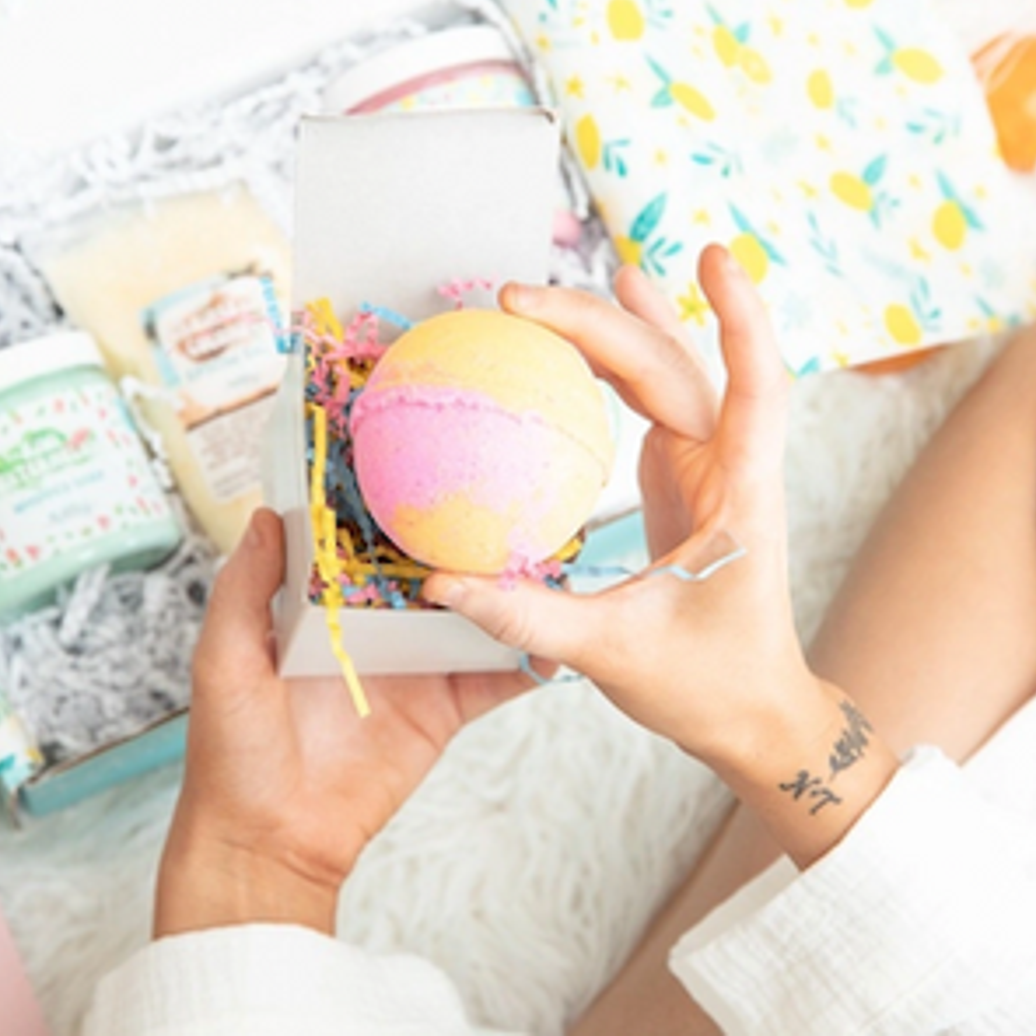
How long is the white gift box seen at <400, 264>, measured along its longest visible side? 14.8 centimeters
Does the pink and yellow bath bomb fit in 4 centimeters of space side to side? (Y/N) N
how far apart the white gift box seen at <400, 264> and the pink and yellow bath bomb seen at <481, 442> 7.9 centimeters
